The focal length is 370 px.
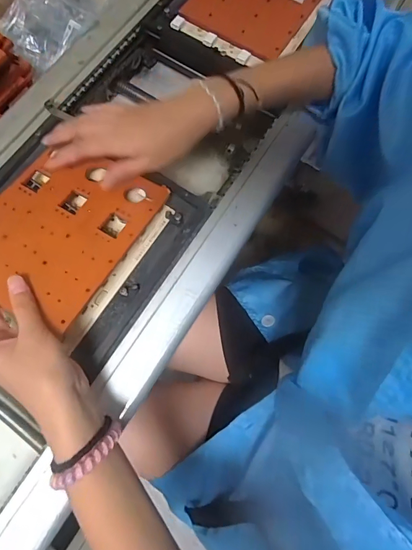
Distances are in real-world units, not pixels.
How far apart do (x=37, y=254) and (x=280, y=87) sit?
304 mm

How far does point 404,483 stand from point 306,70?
0.358 m

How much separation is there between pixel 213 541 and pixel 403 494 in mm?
352

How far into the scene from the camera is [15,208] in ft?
1.196

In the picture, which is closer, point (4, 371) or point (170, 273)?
point (4, 371)

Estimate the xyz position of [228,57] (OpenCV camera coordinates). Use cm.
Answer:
(2.9, -29.5, 46.2)

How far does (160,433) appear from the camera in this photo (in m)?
0.548

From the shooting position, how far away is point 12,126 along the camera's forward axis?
41.7cm

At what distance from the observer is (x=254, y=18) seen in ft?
1.548

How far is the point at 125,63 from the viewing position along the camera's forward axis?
0.496 meters

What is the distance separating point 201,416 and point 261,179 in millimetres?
355

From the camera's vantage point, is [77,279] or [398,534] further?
[77,279]

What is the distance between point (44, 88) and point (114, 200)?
199mm

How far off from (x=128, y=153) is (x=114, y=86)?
0.252 m

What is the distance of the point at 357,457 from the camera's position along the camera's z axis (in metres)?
0.325

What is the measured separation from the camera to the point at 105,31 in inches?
18.17

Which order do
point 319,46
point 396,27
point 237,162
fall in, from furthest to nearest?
point 237,162 > point 319,46 > point 396,27

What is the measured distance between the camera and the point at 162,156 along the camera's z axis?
0.365 m

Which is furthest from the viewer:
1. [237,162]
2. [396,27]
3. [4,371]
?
[237,162]

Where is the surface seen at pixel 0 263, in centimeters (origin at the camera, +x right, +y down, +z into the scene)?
(-20.1, -1.5, 34.3)

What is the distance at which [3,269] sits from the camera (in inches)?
13.44

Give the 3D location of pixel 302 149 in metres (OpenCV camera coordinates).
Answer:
(0.117, -0.161, 0.450)

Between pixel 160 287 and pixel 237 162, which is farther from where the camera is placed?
pixel 237 162
